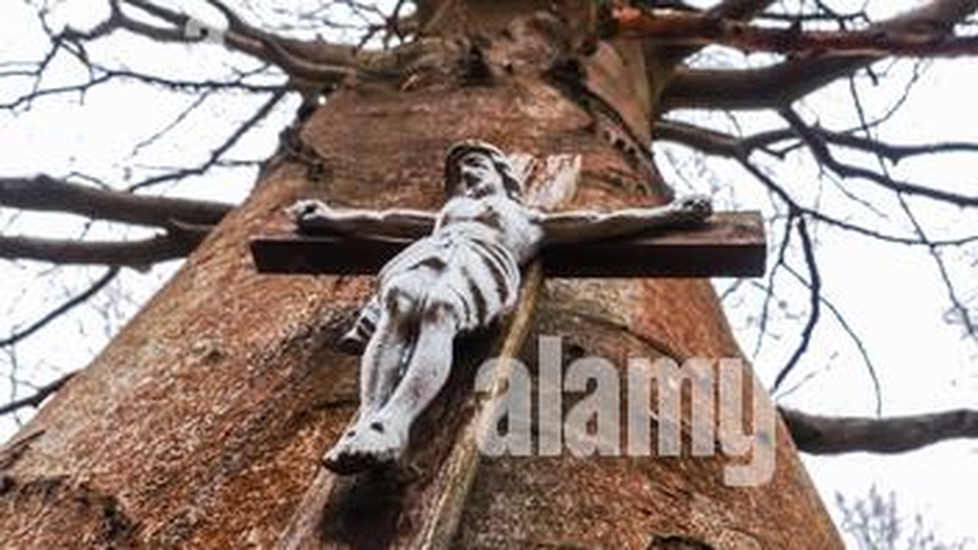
Operator: Give an estimate of the overall length of the figure of jesus at pixel x=448, y=287. I need it in centimeters. Just the number.
Robot: 23.8
Operator: In the actual world, the crucifix figure at pixel x=398, y=520 is how far from the figure of jesus at pixel x=448, y=287 in centimeters? Just the number.
Robot: 16.4
